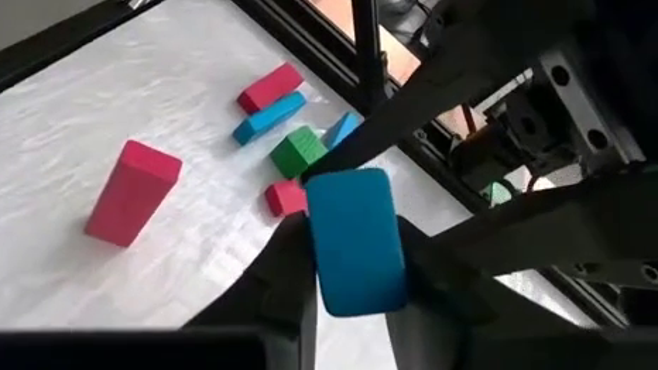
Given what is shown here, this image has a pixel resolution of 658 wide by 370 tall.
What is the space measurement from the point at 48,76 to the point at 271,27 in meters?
0.24

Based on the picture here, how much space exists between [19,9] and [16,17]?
0.04 m

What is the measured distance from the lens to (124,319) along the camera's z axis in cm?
26.7

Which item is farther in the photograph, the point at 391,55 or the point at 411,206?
the point at 391,55

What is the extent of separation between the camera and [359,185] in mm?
86

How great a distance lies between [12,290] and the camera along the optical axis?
0.783ft

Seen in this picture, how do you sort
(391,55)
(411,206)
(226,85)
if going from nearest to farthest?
(226,85) < (411,206) < (391,55)

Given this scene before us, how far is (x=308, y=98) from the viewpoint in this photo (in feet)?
1.50

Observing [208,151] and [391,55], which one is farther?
[391,55]

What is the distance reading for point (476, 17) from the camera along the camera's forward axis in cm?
11.5

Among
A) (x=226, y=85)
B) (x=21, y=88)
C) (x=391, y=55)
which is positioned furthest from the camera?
(x=391, y=55)

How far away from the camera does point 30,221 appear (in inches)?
10.17

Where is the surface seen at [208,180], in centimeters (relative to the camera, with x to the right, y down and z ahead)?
(-9.3, -0.4, 34.5)

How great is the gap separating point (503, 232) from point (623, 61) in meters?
0.05

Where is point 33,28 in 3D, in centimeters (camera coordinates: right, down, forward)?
(-79.8, -42.1, 115.1)

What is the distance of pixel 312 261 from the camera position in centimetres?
8.6

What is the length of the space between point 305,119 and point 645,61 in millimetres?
340

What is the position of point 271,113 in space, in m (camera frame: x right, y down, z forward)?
(-0.048, -0.060, 0.380)

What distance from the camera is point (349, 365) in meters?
0.34

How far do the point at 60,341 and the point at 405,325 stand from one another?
0.196 feet

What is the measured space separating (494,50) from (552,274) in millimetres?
502

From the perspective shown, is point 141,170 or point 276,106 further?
point 276,106

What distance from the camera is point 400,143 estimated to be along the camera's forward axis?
0.51m
